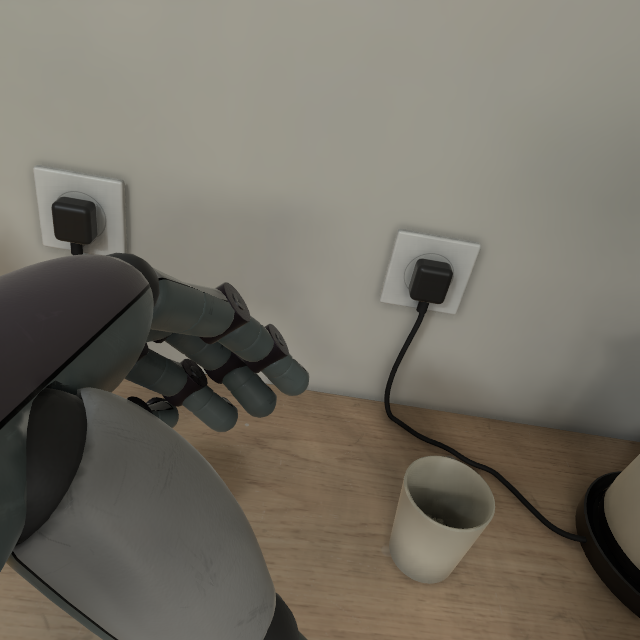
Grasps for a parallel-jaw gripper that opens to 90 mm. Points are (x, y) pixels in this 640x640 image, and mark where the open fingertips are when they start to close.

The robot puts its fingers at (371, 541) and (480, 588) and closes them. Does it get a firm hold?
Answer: No

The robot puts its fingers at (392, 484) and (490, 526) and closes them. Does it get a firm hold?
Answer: Yes

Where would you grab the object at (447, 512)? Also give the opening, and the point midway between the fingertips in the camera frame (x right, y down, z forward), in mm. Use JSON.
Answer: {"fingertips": [[391, 487], [489, 541]], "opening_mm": 90, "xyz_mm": [101, 165, 462]}

